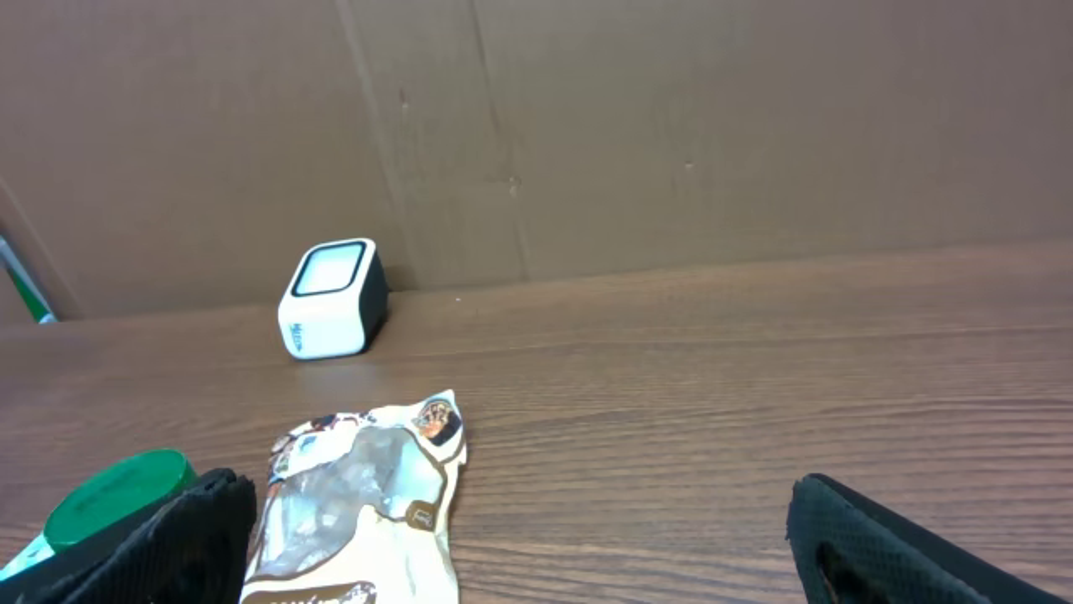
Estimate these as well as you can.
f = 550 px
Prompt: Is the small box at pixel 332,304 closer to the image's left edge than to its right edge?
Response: yes

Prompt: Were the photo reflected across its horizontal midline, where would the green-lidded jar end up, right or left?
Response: left

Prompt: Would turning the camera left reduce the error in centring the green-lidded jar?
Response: yes

